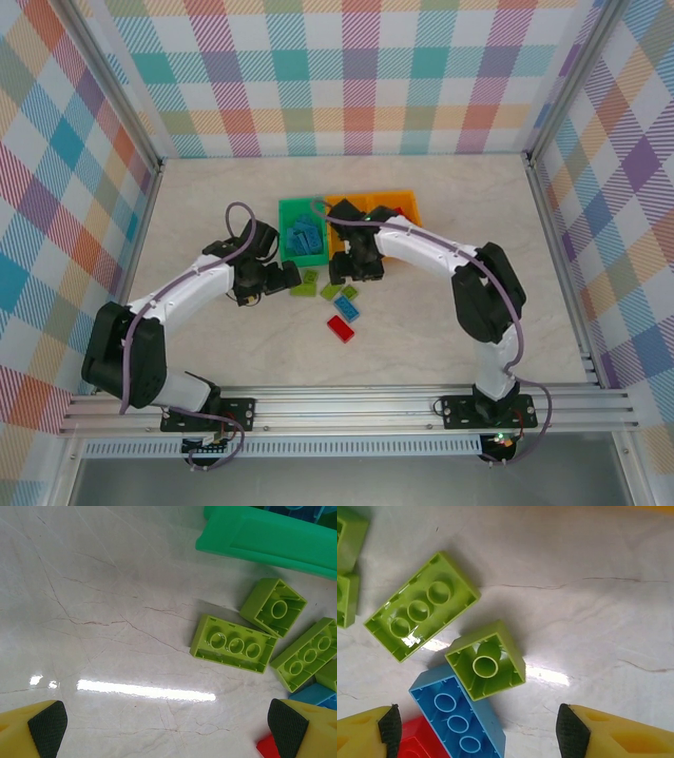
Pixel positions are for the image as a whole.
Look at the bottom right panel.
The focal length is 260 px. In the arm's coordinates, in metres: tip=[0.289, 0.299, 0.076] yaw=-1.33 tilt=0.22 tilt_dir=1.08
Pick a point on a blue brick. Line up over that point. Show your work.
Blue brick: pixel (458, 715)
Spot straight below the gripper: (492, 661)
Error right in the image ≈ -0.019 m
Error up in the image ≈ -0.035 m
Image right, in the arm's axes = (cos(yaw), sin(yaw)) = (cos(-1.33), sin(-1.33)) = (0.238, -0.971)
Image up, in the arm's axes = (-sin(yaw), cos(yaw)) = (0.971, 0.238)
Move = error right · image right + error up · image up = -0.019 · (0.238, -0.971) + (-0.035) · (0.971, 0.238) = (-0.039, 0.010) m
Goal = tip + move = (0.289, 0.299) + (-0.039, 0.010) = (0.250, 0.309) m
Distance to move = √((-0.039)² + 0.010²) = 0.040 m
Lined up already (within 0.02 m)? 0.040 ≥ 0.02, so no
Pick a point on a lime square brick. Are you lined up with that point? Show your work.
Lime square brick: pixel (485, 660)
Spot straight below the gripper: (492, 661)
Error right in the image ≈ -0.004 m
Error up in the image ≈ -0.003 m
Image right, in the arm's axes = (cos(yaw), sin(yaw)) = (cos(-1.33), sin(-1.33)) = (0.238, -0.971)
Image up, in the arm's axes = (-sin(yaw), cos(yaw)) = (0.971, 0.238)
Move = error right · image right + error up · image up = -0.004 · (0.238, -0.971) + (-0.003) · (0.971, 0.238) = (-0.004, 0.003) m
Goal = tip + move = (0.289, 0.299) + (-0.004, 0.003) = (0.285, 0.302) m
Distance to move = √((-0.004)² + 0.003²) = 0.005 m
Lined up (within 0.02 m)? 0.005 < 0.02, so yes
